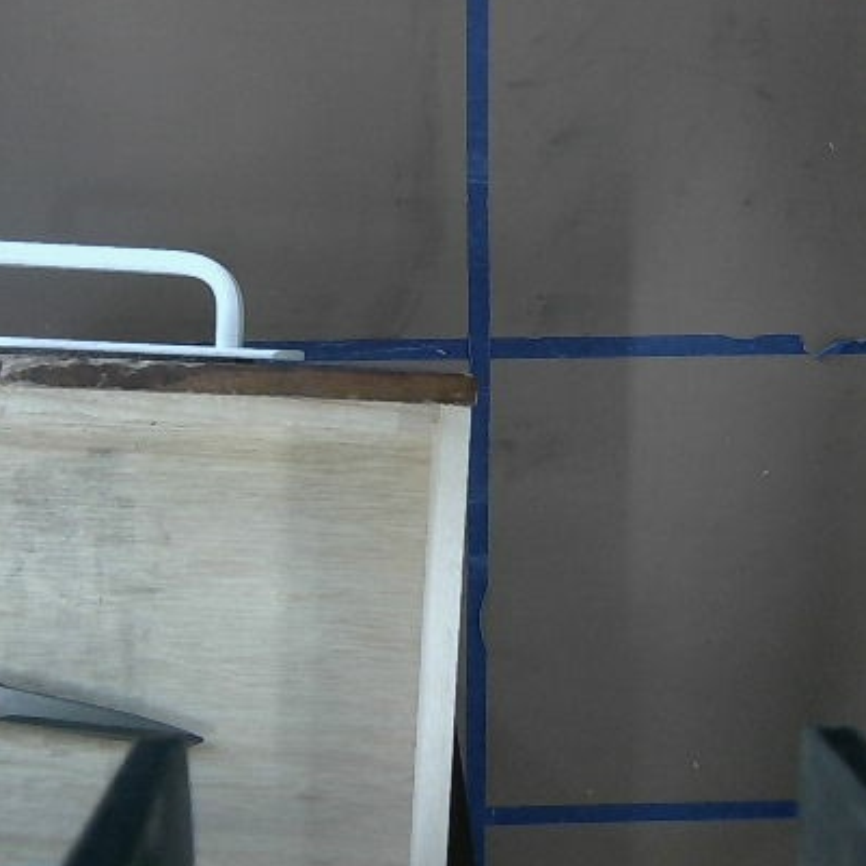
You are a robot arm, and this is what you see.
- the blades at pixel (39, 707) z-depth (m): 0.355
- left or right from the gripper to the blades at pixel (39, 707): left
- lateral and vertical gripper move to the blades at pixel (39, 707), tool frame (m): left: 0.145 / down: 0.074
